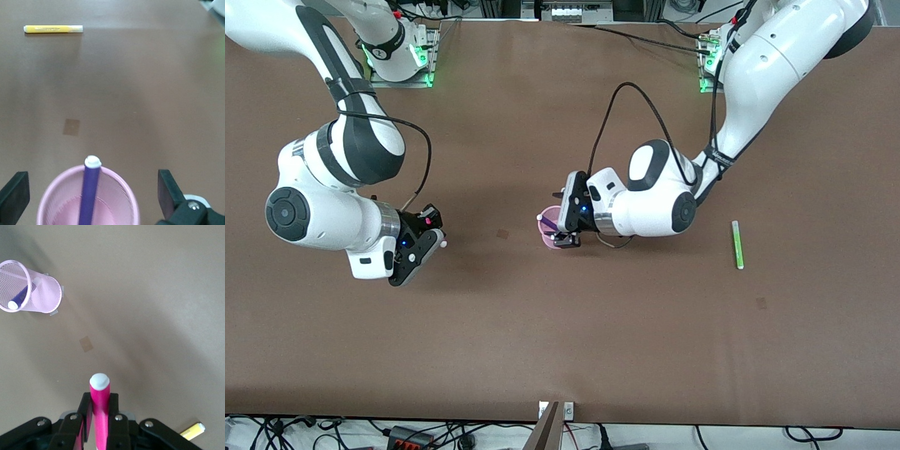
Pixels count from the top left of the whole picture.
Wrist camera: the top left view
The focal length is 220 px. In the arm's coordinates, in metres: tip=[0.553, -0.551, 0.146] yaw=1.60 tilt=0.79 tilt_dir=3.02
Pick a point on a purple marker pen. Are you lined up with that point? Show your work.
Purple marker pen: pixel (90, 190)
Where the gripper would land if lowered straight down: (93, 179)
Error right in the picture ≈ -0.001 m
Error up in the picture ≈ -0.005 m
Picture right, in the arm's axes = (cos(yaw), sin(yaw)) = (cos(1.60), sin(1.60)) = (-0.029, 1.000)
Picture up, in the arm's axes = (-sin(yaw), cos(yaw)) = (-1.000, -0.029)
Move = error right · picture right + error up · picture up = -0.001 · (-0.029, 1.000) + (-0.005) · (-1.000, -0.029) = (0.005, -0.001) m
Goal = tip + move = (0.553, -0.551) + (0.005, -0.001) = (0.558, -0.552) m
Length of the move = √(0.005² + (-0.001)²) = 0.005 m
Lined up (within 0.02 m)? 0.005 < 0.02, so yes
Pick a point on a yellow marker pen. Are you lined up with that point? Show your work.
Yellow marker pen: pixel (53, 29)
Where the gripper would land if lowered straight down: (93, 179)
Error right in the picture ≈ -0.093 m
Error up in the picture ≈ 0.380 m
Picture right, in the arm's axes = (cos(yaw), sin(yaw)) = (cos(1.60), sin(1.60)) = (-0.029, 1.000)
Picture up, in the arm's axes = (-sin(yaw), cos(yaw)) = (-1.000, -0.029)
Move = error right · picture right + error up · picture up = -0.093 · (-0.029, 1.000) + 0.380 · (-1.000, -0.029) = (-0.377, -0.104) m
Goal = tip + move = (0.553, -0.551) + (-0.377, -0.104) = (0.176, -0.655) m
Length of the move = √((-0.377)² + (-0.104)²) = 0.391 m
Lined up (within 0.02 m)? 0.391 ≥ 0.02, so no
